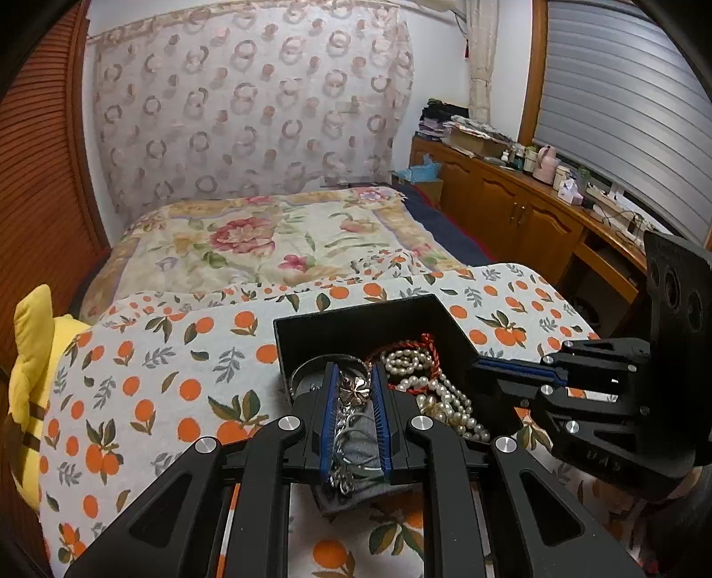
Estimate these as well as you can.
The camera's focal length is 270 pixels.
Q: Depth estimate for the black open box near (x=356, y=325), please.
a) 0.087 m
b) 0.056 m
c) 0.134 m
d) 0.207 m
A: d) 0.207 m
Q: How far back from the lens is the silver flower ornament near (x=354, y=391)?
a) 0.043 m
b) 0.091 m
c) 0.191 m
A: c) 0.191 m
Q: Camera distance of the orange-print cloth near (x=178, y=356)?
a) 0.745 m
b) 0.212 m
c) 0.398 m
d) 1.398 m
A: b) 0.212 m
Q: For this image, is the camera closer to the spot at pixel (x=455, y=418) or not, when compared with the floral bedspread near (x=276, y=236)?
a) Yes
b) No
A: a) Yes
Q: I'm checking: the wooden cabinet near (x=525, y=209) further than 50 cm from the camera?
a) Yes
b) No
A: a) Yes
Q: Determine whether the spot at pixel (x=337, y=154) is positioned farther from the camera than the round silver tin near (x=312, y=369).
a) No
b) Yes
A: b) Yes
